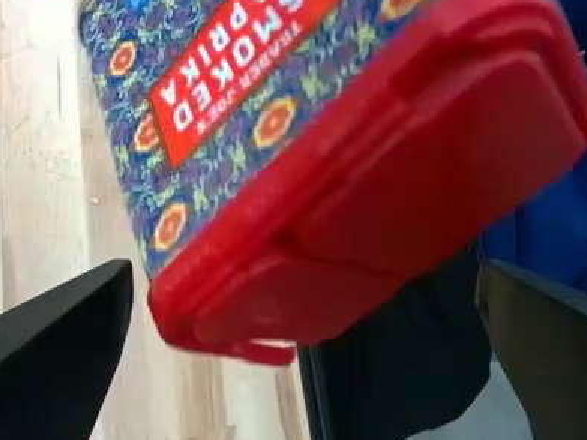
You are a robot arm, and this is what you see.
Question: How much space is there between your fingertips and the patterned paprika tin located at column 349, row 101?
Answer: 6.2 centimeters.

